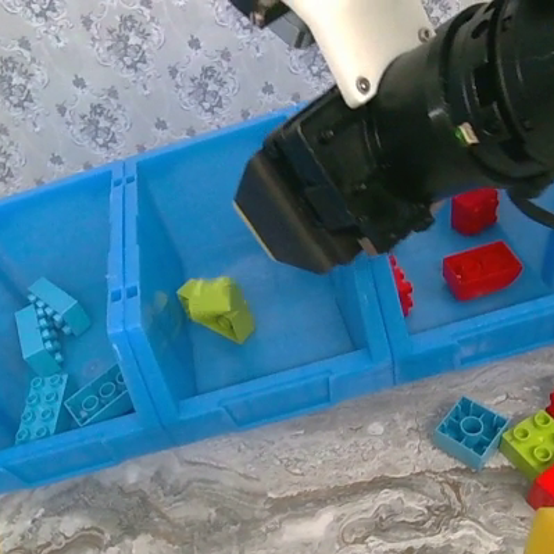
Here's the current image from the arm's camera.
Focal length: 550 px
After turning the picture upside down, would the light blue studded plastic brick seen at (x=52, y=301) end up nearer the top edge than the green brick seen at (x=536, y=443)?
no

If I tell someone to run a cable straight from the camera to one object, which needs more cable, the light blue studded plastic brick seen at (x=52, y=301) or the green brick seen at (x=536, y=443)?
the light blue studded plastic brick

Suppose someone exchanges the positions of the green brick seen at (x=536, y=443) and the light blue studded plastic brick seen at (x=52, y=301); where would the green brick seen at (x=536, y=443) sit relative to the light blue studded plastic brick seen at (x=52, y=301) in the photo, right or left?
left

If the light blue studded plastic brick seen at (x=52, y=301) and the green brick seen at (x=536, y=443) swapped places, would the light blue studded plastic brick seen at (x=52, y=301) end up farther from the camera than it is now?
no

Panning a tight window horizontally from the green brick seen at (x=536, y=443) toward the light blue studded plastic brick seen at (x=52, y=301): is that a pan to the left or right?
left

